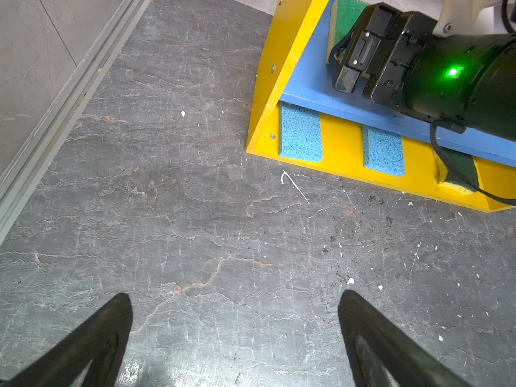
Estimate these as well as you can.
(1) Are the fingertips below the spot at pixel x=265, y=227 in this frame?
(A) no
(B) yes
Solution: B
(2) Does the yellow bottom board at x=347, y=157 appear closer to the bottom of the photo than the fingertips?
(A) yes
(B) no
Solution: B
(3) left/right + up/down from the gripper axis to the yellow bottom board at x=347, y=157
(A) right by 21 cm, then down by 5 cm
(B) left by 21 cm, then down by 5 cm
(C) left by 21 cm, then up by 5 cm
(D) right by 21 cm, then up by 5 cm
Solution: A
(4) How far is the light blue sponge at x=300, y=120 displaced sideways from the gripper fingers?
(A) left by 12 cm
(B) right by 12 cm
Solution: B
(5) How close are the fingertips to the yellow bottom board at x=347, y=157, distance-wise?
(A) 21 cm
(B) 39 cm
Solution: B
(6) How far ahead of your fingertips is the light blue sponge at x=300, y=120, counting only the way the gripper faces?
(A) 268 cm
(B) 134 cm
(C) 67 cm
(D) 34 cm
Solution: D
